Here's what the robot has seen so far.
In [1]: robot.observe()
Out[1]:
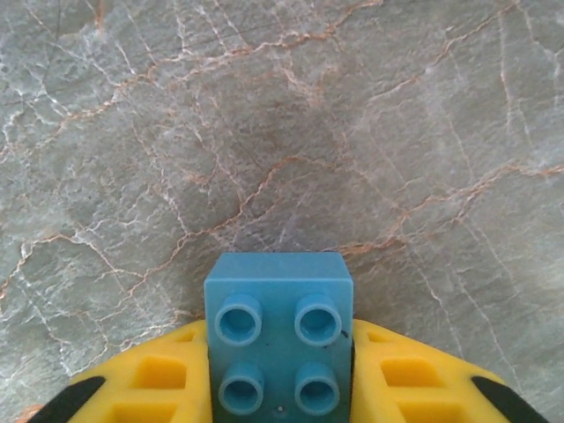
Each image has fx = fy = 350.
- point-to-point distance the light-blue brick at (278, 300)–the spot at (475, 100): 67 millimetres.
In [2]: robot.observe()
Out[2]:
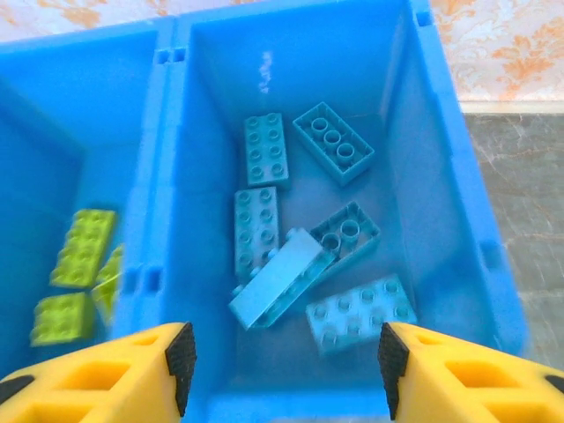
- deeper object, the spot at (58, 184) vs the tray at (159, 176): The spot at (58, 184).
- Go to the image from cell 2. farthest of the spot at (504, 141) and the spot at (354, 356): The spot at (504, 141).
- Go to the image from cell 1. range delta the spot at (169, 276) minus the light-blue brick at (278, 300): 20 millimetres.
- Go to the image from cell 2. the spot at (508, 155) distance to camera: 271 millimetres.
